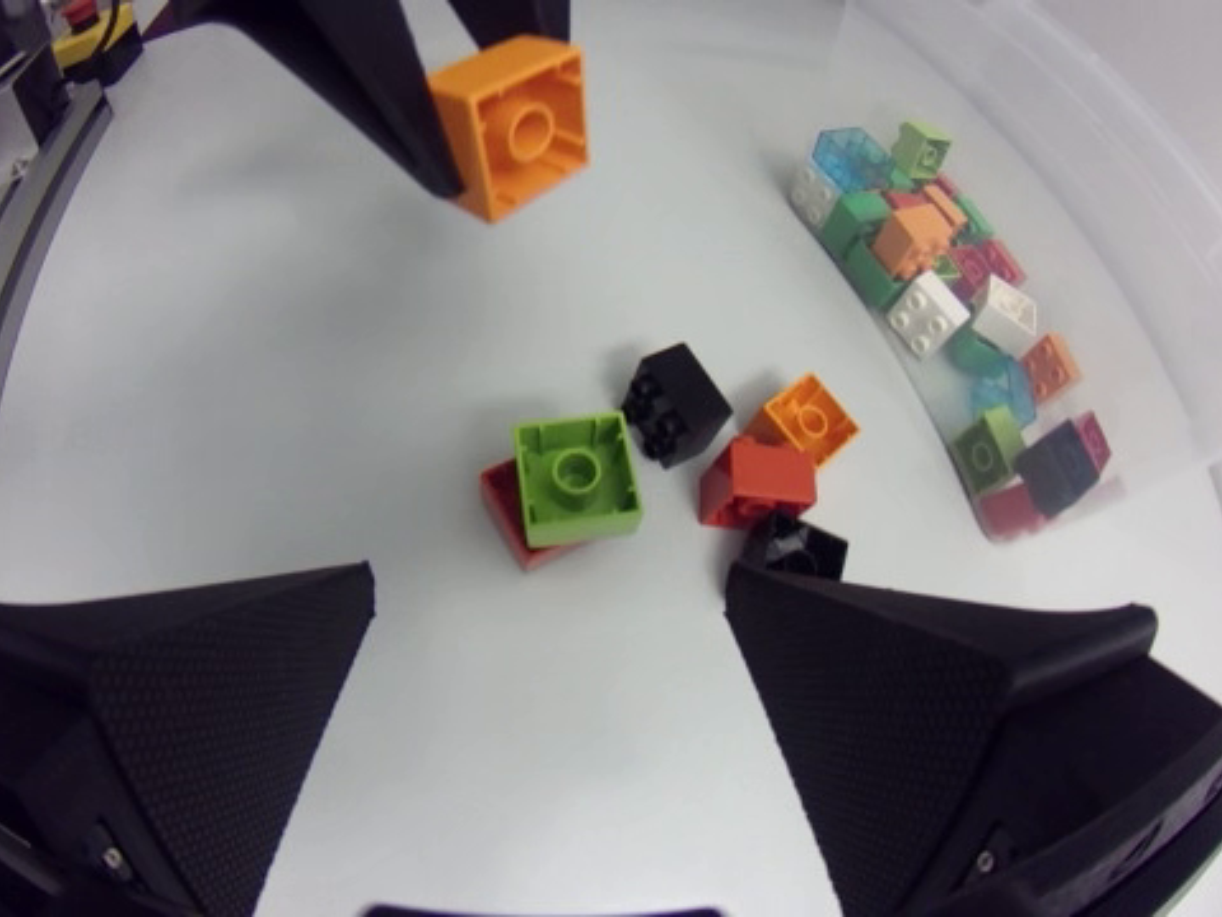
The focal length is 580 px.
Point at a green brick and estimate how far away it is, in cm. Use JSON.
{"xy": [571, 454], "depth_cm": 16.1}
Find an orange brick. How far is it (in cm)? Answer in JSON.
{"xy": [510, 92], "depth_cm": 10.7}
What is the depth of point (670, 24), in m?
0.412
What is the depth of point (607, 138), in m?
0.306
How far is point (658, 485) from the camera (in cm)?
20.8
